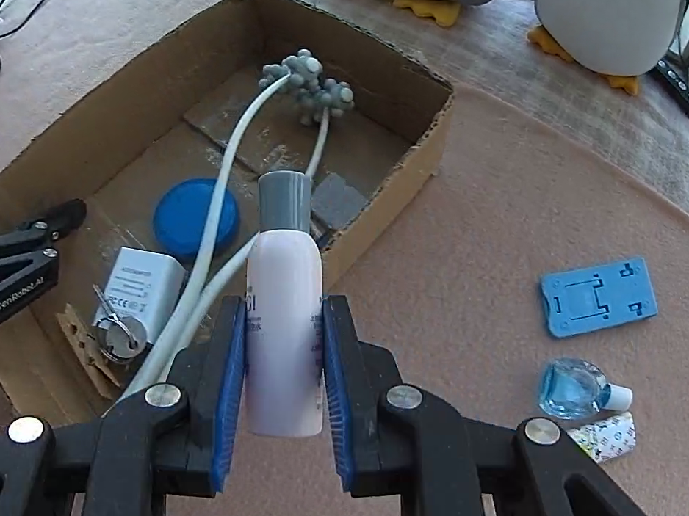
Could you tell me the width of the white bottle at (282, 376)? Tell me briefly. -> Approximately 0.7in.
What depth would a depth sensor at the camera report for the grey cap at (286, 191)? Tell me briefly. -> 5.0in, roughly.
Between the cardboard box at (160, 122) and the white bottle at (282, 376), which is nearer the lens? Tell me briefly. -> The white bottle sits closer.
